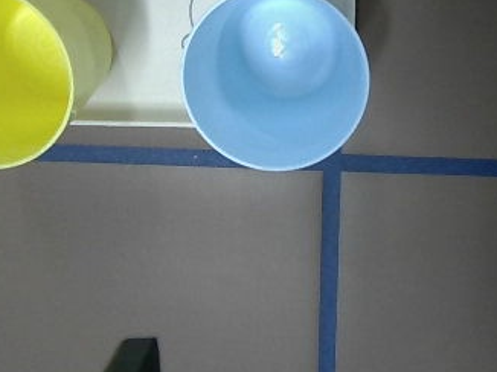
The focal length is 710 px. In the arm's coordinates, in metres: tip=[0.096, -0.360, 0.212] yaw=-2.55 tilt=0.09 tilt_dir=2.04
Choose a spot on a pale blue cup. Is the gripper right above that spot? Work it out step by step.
Pale blue cup: at (273, 75)
Spot straight below the gripper: (357, 118)
Error right in the picture ≈ -0.044 m
Error up in the picture ≈ 0.025 m
Picture right, in the arm's axes = (cos(yaw), sin(yaw)) = (cos(-2.55), sin(-2.55)) = (-0.830, -0.558)
Picture up, in the arm's axes = (-sin(yaw), cos(yaw)) = (0.558, -0.830)
Move = error right · picture right + error up · picture up = -0.044 · (-0.830, -0.558) + 0.025 · (0.558, -0.830) = (0.050, 0.004) m
Target = tip + move = (0.096, -0.360) + (0.050, 0.004) = (0.146, -0.356) m
Distance to move = √(0.050² + 0.004²) = 0.050 m
Lined up (within 0.02 m)? 0.050 ≥ 0.02, so no
